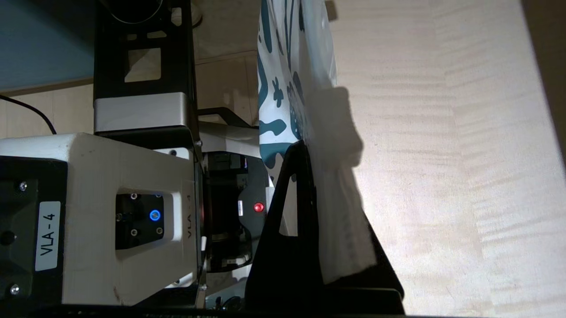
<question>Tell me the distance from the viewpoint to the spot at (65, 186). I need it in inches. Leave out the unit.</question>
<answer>7.1</answer>
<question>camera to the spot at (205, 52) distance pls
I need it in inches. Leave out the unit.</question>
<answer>44.9</answer>
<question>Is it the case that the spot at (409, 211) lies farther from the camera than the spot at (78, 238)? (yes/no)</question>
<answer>yes</answer>
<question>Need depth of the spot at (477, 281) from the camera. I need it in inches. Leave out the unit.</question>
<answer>9.2</answer>
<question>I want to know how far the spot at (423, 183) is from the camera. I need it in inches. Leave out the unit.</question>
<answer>9.8</answer>
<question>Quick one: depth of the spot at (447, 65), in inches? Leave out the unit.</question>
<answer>10.3</answer>
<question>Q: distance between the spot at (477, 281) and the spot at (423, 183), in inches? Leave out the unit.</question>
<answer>3.6</answer>
